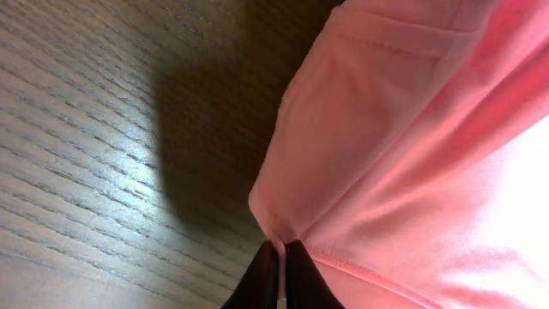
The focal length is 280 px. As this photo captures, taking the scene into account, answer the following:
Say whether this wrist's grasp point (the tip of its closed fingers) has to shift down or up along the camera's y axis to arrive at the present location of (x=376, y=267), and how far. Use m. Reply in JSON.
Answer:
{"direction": "down", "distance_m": 0.020}

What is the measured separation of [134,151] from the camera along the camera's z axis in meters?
0.094

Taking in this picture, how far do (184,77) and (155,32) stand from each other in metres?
0.015

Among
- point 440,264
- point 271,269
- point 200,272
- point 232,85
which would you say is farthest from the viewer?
point 440,264

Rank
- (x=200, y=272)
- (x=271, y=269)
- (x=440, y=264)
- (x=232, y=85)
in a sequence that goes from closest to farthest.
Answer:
(x=271, y=269) < (x=232, y=85) < (x=200, y=272) < (x=440, y=264)

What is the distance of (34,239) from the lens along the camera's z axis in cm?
9.8

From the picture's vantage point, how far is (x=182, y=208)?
4.14 inches

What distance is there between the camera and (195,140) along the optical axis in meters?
0.097

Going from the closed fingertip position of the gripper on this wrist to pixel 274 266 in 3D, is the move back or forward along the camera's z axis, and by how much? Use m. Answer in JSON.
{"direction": "back", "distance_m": 0.023}

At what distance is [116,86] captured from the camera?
0.087 metres

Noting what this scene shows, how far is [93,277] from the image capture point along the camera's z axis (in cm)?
10.8

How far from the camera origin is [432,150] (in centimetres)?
11.2

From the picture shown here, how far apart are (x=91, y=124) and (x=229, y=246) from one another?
0.223 feet

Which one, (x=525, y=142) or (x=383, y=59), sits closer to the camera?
(x=383, y=59)

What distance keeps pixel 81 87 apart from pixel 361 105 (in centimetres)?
9.2

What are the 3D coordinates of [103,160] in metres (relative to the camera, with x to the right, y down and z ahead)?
(-0.058, 0.002, 0.093)

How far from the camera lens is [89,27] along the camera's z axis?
3.13 inches

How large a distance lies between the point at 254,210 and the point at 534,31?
0.121 metres

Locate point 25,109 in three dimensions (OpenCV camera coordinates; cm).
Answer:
(-7.7, -1.4, 8.4)

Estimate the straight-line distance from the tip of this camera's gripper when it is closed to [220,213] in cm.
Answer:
2.8

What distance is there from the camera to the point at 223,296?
4.89 inches

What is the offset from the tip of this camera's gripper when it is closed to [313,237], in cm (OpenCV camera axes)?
(1.6, 0.1, 2.1)

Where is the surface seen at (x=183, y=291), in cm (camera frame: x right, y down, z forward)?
(-4.0, 5.8, 11.9)

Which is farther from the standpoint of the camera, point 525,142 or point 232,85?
point 525,142

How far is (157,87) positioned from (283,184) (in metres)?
0.055

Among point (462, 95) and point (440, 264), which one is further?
point (440, 264)

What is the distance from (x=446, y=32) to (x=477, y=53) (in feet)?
0.053
